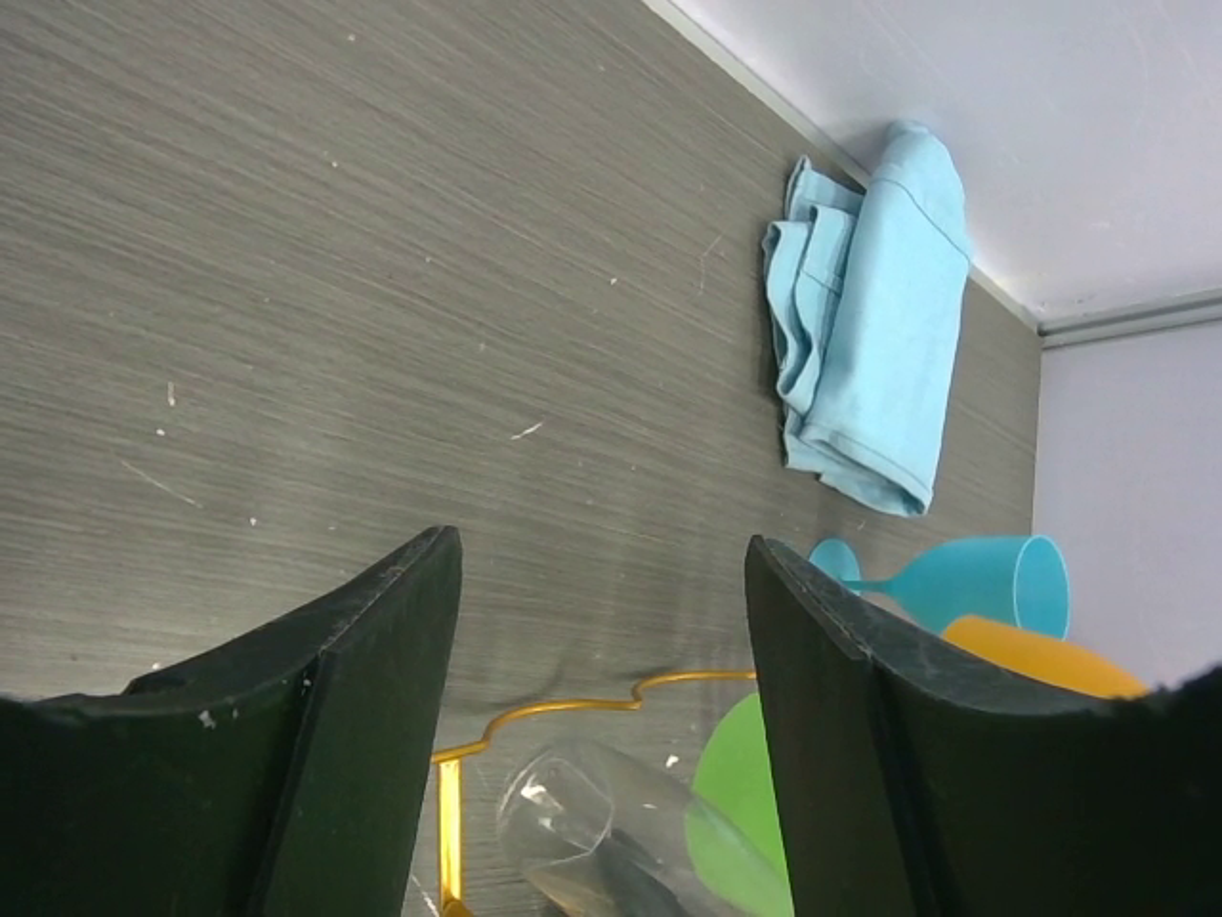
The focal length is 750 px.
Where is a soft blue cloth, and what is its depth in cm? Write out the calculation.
Position in the image: (867, 272)
Edge pixels: (866, 188), (866, 505)
Apparent span = 505 - 188 = 317 px
Actual span: about 26.3 cm
Distance from the camera = focal length * actual span / apparent span = 750 * 26.3 / 317 = 62.2 cm
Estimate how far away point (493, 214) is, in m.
0.442
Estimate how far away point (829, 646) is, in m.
0.091
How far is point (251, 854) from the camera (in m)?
0.066
